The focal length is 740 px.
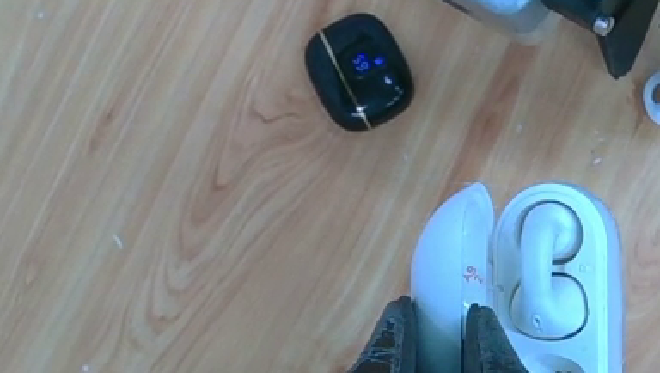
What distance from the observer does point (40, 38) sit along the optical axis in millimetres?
415

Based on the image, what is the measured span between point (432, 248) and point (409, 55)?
0.242 meters

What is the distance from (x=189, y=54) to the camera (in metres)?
0.396

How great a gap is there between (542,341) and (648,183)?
0.224m

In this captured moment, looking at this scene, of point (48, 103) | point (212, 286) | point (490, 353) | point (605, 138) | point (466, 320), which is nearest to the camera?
point (490, 353)

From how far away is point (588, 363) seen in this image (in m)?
0.141

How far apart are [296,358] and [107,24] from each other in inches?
7.73

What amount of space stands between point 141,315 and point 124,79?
12.0 cm

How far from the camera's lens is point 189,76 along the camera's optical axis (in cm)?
39.5

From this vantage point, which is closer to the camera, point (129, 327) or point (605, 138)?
point (605, 138)

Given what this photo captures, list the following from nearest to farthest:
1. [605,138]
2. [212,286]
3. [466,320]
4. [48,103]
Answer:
1. [466,320]
2. [605,138]
3. [212,286]
4. [48,103]

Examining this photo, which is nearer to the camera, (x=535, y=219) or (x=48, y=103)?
(x=535, y=219)

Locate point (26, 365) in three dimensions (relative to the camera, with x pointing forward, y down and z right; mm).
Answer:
(393, 90, -149)

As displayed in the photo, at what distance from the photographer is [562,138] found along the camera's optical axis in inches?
13.72

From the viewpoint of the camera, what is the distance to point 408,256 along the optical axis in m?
0.357

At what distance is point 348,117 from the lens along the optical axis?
35.4 centimetres

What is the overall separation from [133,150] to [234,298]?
0.092 m

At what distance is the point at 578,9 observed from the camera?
0.183 meters

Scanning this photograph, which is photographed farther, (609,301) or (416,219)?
(416,219)

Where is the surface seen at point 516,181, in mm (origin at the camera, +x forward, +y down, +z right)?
(351, -3, 90)

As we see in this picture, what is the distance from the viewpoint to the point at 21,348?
39.5cm

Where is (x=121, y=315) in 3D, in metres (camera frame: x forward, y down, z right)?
(0.386, 0.065, -0.101)

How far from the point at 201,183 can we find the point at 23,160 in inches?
3.74
